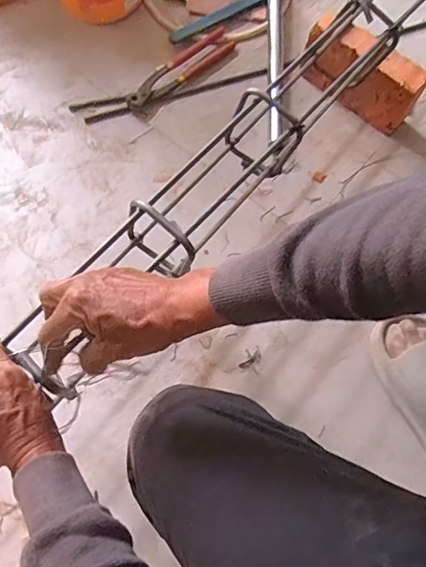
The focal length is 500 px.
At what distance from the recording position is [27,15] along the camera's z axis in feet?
2.735

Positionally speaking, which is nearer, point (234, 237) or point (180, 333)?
point (180, 333)

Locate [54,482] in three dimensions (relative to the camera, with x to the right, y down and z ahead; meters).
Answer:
(-0.115, 0.144, 0.354)

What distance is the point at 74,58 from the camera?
0.816 meters

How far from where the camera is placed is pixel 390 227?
26.0 cm

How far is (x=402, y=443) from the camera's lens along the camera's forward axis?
0.614m

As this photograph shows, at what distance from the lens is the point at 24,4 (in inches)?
33.04

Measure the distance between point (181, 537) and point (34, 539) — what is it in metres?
0.135

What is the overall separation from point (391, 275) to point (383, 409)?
41.8 centimetres

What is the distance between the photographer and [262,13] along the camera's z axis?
849 millimetres

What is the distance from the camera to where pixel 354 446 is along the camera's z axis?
2.035 ft

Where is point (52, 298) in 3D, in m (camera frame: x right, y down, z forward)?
(-0.136, 0.012, 0.414)

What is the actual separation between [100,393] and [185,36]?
1.961ft

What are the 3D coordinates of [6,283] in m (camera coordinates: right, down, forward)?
(-0.283, 0.000, 0.668)

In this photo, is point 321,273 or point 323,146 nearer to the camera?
point 321,273

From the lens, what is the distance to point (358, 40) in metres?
0.737

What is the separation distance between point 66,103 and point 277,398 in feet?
1.832

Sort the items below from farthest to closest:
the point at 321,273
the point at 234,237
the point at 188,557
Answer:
the point at 234,237
the point at 188,557
the point at 321,273

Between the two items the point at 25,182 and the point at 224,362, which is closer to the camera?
the point at 224,362

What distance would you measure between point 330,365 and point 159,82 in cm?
52.0

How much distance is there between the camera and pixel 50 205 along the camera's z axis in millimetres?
718

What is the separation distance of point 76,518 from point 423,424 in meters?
0.434

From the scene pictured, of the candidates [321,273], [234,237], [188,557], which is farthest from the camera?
[234,237]
